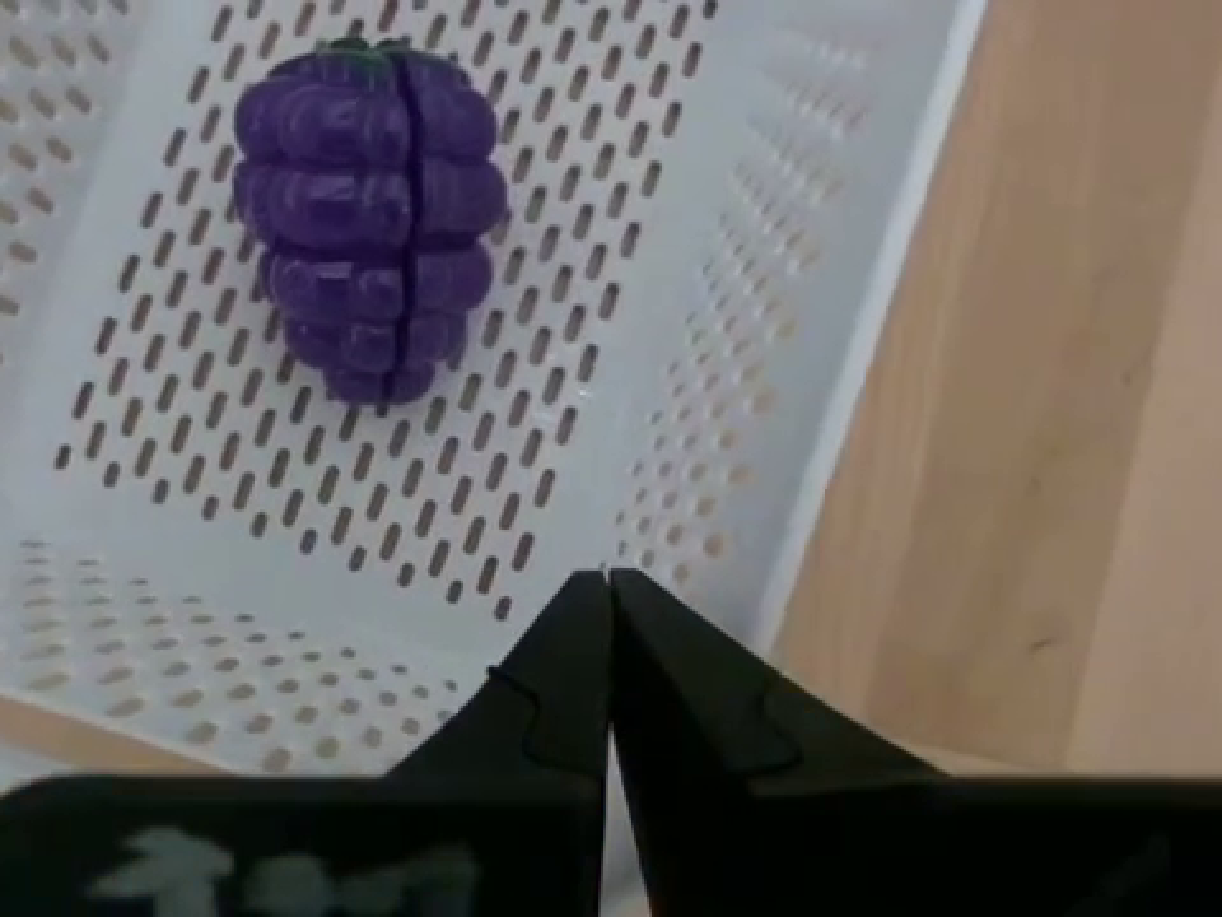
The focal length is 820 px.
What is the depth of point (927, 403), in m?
0.182
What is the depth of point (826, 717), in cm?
6.4
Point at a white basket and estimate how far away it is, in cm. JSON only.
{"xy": [57, 505], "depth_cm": 16.1}
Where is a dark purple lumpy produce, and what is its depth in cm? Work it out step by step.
Pixel: (370, 189)
Opposite edges: (243, 221), (497, 221)
Size in pixels = 497 − 243 = 254 px
Real size ≈ 4.3 cm
Depth = focal length × real size / size in pixels = 820 × 4.3 / 254 = 13.9 cm
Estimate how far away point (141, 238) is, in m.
0.163
